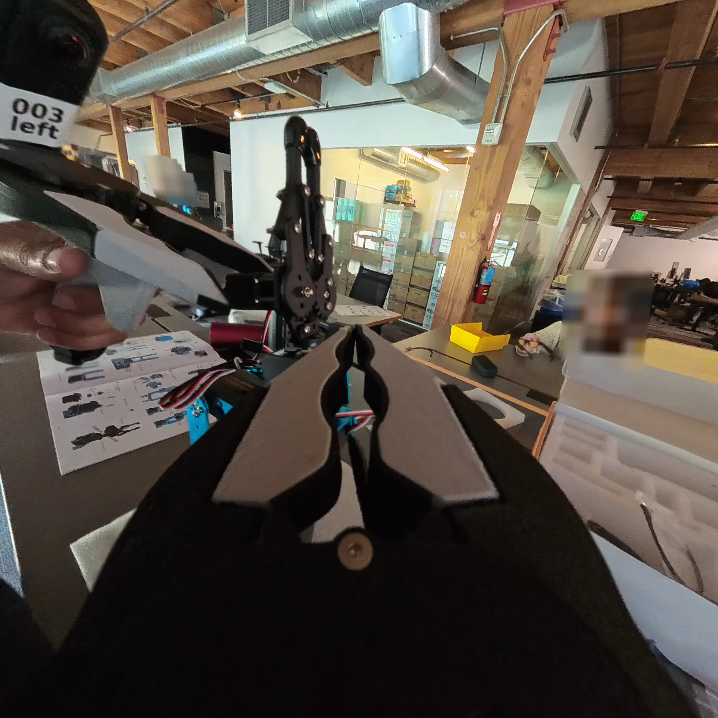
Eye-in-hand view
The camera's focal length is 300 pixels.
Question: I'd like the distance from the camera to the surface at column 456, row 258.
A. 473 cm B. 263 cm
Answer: B

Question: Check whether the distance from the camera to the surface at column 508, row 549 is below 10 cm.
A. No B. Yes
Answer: B

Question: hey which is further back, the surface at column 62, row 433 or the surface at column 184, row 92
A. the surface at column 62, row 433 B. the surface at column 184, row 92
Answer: B

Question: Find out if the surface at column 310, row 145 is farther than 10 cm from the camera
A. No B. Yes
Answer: B

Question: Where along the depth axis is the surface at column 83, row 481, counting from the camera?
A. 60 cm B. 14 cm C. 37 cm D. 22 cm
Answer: C

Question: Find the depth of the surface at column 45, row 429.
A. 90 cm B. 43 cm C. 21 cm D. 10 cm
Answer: B

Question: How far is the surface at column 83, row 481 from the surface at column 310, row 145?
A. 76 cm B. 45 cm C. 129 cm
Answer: B

